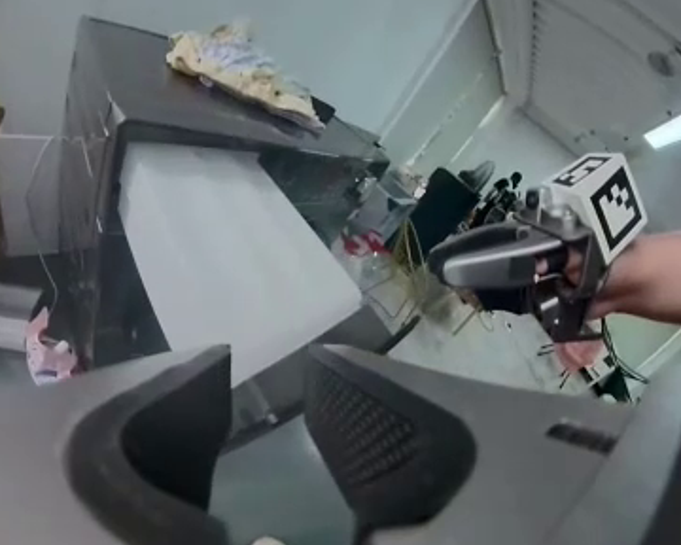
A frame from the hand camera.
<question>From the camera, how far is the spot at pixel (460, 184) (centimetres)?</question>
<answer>273.5</answer>
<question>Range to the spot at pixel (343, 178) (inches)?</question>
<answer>20.0</answer>
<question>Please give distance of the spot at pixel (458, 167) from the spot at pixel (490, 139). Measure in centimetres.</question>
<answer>80.3</answer>
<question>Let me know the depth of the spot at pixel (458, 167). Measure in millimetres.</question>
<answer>5192</answer>
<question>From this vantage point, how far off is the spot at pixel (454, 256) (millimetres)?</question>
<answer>253</answer>
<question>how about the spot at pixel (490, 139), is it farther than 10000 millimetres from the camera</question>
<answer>no</answer>
